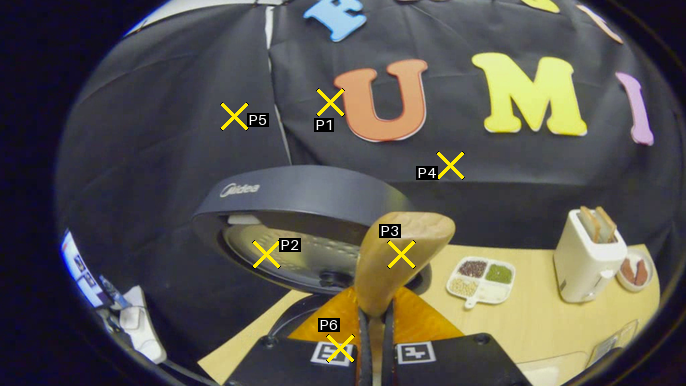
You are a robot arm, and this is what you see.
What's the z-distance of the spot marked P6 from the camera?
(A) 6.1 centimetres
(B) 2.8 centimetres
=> (A)
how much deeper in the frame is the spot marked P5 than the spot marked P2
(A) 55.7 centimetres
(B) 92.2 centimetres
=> (A)
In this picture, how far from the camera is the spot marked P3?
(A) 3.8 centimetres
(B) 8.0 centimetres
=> (B)
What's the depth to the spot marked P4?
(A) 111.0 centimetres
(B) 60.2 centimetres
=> (B)
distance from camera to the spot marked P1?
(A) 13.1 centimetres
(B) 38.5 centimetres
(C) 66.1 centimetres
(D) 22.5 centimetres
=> (C)
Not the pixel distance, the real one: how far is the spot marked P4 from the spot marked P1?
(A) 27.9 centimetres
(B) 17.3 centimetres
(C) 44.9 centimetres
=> (C)
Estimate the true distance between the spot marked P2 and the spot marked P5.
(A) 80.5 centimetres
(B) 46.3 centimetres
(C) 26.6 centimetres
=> (A)
